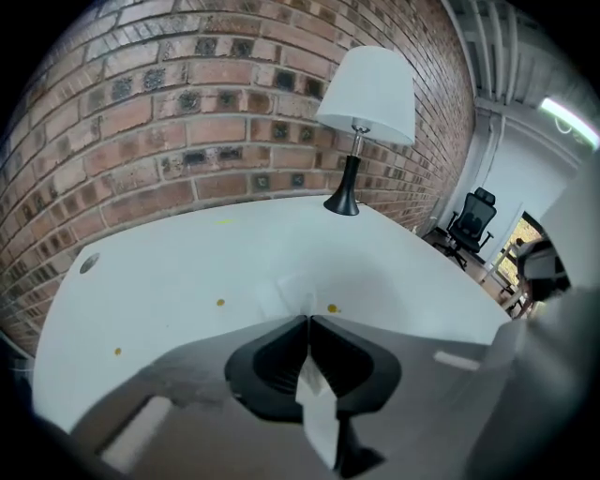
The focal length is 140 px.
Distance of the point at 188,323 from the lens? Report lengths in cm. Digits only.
10.6
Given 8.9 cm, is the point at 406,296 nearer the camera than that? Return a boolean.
false
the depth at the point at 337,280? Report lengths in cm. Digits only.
17.7
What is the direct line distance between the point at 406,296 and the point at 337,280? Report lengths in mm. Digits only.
100
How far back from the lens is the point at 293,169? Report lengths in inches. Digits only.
13.7
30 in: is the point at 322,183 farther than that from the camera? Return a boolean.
false
